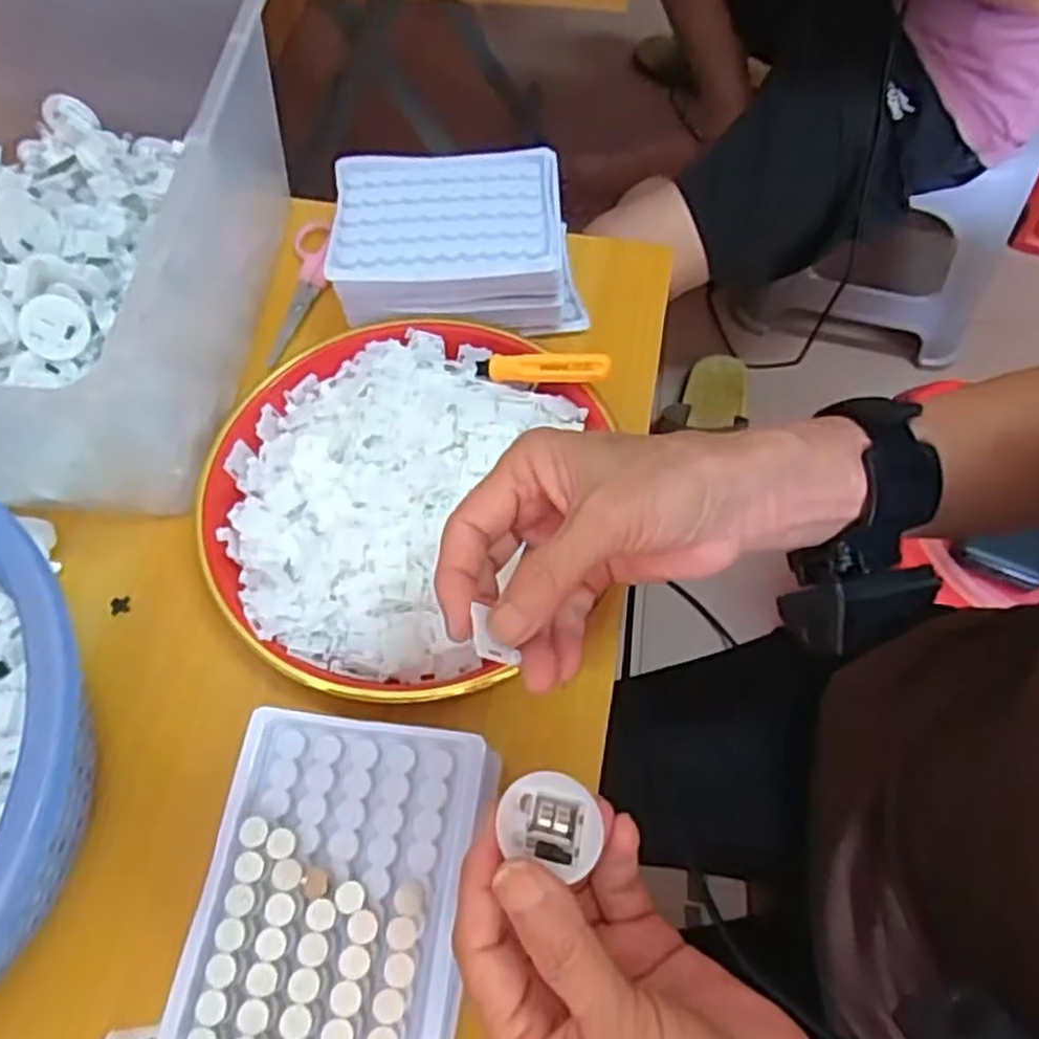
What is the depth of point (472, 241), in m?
0.467
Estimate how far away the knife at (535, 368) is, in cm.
45.1
